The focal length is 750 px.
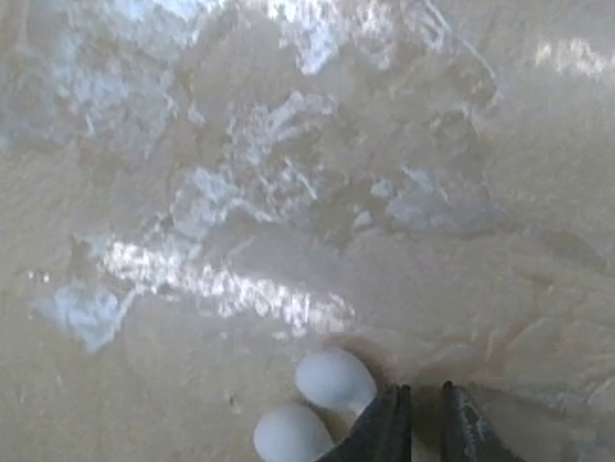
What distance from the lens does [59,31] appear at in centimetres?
16.9

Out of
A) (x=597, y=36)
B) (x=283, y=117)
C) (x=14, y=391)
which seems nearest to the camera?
(x=597, y=36)

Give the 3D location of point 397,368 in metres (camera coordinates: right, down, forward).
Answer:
(0.018, 0.028, 0.150)

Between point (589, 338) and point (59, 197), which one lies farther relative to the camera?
point (59, 197)

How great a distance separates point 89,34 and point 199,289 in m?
0.057

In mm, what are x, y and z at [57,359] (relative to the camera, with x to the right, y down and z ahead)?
(-56, 30, 177)

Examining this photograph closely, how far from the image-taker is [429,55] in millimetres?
143

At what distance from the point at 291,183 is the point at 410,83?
0.031 m

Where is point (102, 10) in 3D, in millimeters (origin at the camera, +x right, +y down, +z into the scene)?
(-41, -44, 165)

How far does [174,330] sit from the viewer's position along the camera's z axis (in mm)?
166

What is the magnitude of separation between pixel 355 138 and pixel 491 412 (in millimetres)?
61

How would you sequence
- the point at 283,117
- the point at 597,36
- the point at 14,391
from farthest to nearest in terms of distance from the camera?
1. the point at 14,391
2. the point at 283,117
3. the point at 597,36

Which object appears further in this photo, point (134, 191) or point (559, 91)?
point (134, 191)

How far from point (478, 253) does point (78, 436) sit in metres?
0.102

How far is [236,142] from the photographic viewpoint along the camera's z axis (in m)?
0.157

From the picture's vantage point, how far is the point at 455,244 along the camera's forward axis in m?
0.144

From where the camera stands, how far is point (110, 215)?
0.169m

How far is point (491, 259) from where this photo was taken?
0.464 feet

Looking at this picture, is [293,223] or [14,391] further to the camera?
[14,391]

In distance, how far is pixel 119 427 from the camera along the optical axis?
0.569ft

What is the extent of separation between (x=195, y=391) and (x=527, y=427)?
7.2 cm

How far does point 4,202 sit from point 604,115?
12.9 centimetres

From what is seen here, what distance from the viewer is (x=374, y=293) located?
5.91 inches
